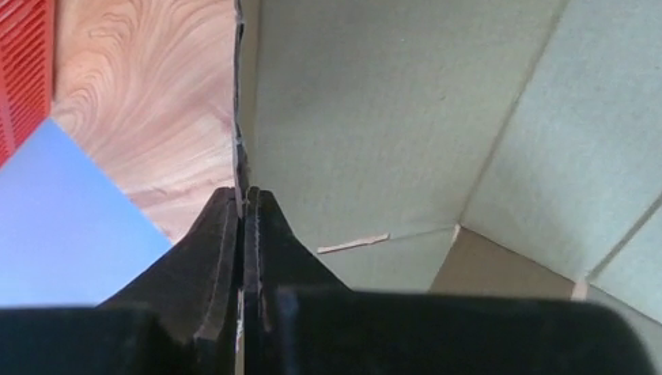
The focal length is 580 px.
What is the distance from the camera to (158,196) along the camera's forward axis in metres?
0.56

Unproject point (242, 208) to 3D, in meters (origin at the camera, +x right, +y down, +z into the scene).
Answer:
(-0.019, 0.004, 0.123)

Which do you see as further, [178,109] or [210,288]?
[178,109]

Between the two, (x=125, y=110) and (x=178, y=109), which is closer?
(x=178, y=109)

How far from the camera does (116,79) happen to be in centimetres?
42.0

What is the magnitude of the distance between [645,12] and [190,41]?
22.6 cm

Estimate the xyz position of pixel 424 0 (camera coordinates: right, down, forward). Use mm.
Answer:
(29, -58, 183)

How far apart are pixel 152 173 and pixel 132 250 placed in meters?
0.20

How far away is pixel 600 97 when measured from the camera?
20.1cm

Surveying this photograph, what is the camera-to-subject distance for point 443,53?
0.20 m

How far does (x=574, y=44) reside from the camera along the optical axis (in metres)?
0.19

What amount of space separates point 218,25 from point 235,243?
219 millimetres

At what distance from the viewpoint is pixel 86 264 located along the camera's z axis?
654mm

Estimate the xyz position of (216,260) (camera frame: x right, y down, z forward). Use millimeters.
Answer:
(-19, 12, 95)

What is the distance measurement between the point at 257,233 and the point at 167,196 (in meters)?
0.46

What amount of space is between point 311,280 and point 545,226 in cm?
19.1

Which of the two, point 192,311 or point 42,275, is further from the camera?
point 42,275

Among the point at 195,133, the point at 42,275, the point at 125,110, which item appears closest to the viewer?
the point at 195,133

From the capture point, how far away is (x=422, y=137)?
0.738ft

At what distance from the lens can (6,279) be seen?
0.61 meters

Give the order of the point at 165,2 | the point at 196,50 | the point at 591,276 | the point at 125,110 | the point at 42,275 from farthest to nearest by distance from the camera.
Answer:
the point at 42,275, the point at 125,110, the point at 196,50, the point at 165,2, the point at 591,276

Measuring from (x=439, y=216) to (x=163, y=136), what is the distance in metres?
0.26

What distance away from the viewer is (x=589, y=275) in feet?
0.86
